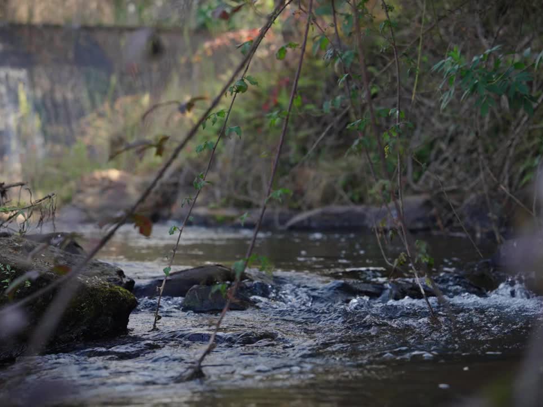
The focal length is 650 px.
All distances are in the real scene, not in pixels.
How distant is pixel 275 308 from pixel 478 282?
1501 mm

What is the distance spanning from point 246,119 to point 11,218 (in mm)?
6375

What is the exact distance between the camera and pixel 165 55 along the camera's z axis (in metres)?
11.6

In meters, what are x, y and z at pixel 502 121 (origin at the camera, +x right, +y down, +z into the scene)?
(2.52, -0.90, 7.00)

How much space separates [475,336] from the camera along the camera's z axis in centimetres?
296

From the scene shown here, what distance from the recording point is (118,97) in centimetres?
1212

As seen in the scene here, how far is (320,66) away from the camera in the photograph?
30.1 ft

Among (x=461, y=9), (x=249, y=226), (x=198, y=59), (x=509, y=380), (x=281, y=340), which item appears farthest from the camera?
(x=198, y=59)

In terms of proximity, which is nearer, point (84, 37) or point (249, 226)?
point (249, 226)

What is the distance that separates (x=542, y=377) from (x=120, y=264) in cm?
419

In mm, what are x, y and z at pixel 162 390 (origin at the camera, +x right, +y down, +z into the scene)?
(-382, 656, 2309)

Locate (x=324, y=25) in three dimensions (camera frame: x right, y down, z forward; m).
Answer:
(0.70, -2.36, 8.62)

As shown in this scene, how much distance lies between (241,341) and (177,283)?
1.38m

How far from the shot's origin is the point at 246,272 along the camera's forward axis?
459 centimetres

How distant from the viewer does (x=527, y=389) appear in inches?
64.9

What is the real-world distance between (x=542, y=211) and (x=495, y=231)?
418 millimetres

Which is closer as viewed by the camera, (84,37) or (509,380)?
(509,380)

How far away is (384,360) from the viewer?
2622 millimetres

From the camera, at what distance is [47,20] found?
463 inches

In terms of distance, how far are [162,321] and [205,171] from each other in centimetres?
92

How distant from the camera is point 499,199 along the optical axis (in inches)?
251

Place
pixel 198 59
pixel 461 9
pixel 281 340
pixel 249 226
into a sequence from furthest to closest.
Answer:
1. pixel 198 59
2. pixel 249 226
3. pixel 461 9
4. pixel 281 340

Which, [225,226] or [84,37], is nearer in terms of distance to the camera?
[225,226]
